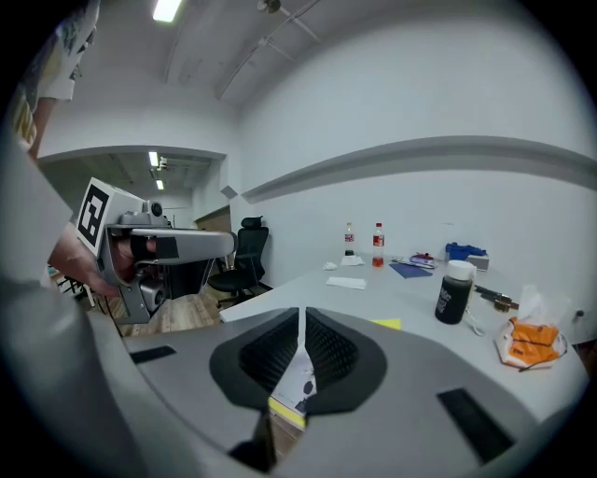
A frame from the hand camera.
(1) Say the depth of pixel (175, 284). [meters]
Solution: 0.145 m
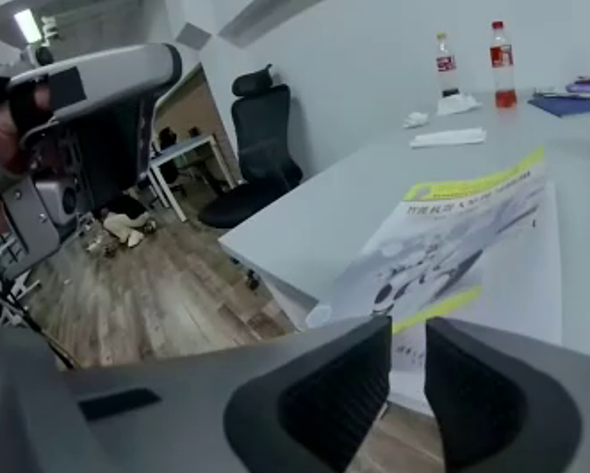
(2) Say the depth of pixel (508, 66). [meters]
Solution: 0.468 m
